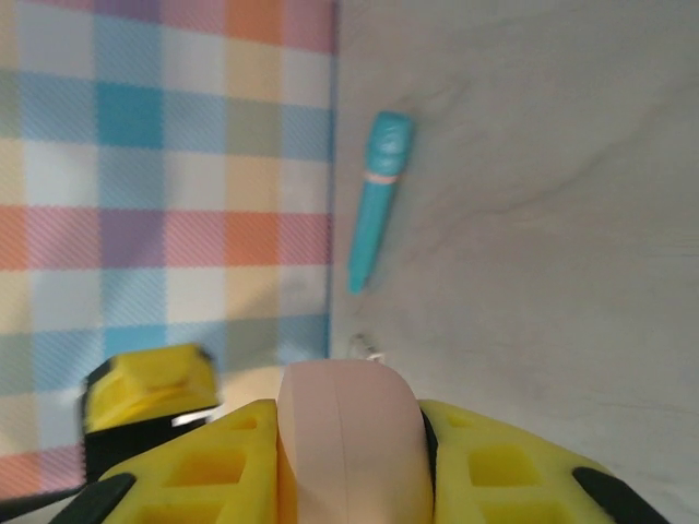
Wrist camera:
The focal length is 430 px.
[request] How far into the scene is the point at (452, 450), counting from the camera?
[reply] 6.9 centimetres.
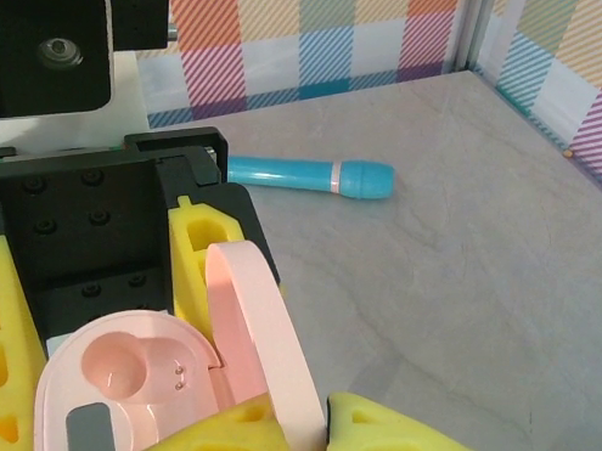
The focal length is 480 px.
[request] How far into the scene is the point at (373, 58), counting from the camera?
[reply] 78.2 centimetres.
